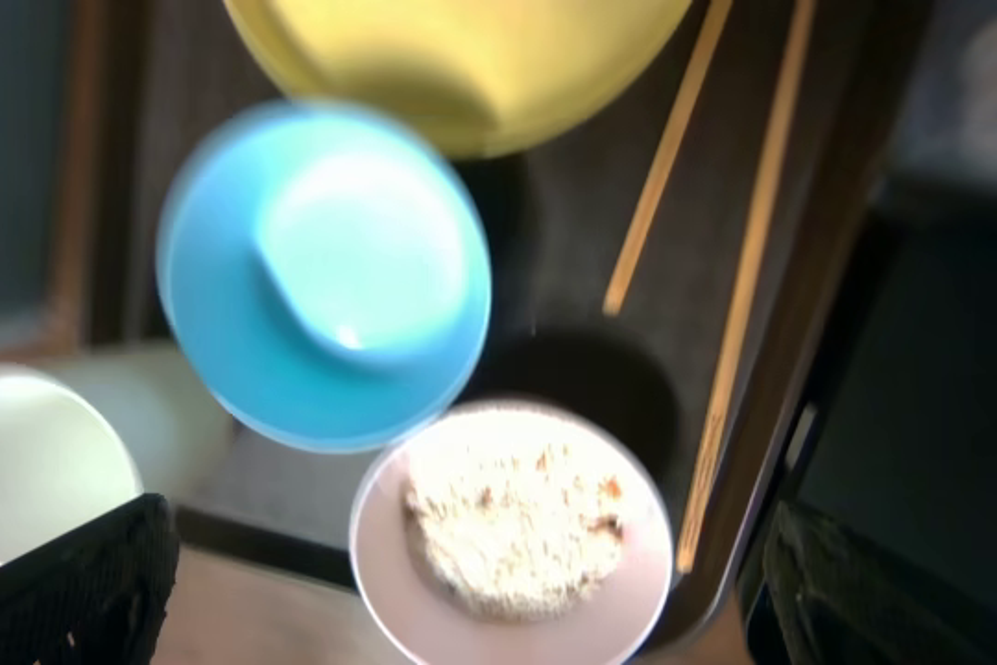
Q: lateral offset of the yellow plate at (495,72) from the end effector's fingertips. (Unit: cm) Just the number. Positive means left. -1.1
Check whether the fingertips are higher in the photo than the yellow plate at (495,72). no
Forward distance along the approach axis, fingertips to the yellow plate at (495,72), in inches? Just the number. 7.0
